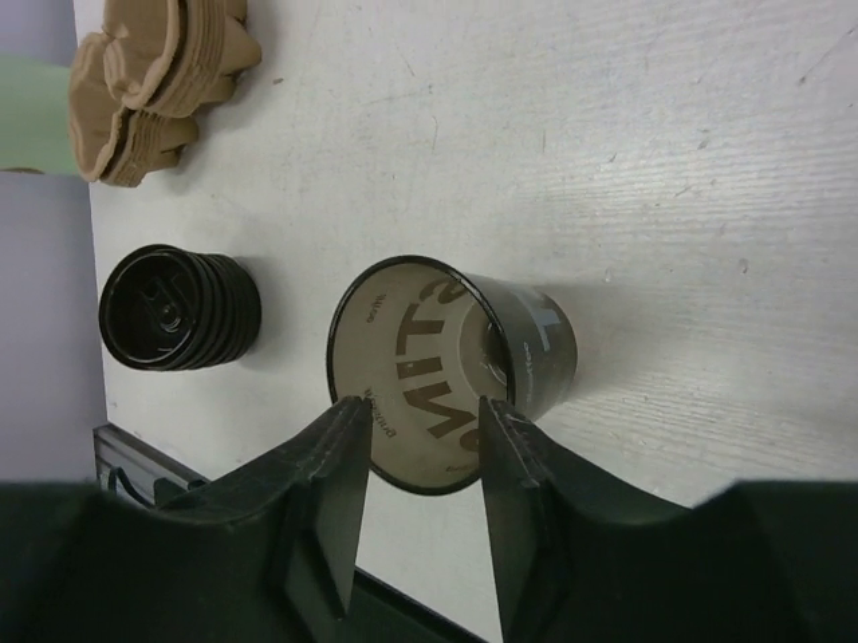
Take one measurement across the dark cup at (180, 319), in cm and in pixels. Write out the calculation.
Actual span ≈ 8.5 cm
Edge pixels: (180, 249), (180, 370)
Apparent span = 370 - 249 = 121 px
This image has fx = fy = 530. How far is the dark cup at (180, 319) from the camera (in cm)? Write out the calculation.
Distance from the camera = focal length * actual span / apparent span = 530 * 8.5 / 121 = 37.2 cm
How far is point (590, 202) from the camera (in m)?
0.239
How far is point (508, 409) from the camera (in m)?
0.133
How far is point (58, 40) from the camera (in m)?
0.626
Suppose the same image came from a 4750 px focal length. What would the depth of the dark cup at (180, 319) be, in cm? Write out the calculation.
Distance from the camera = focal length * actual span / apparent span = 4750 * 8.5 / 121 = 333.7 cm
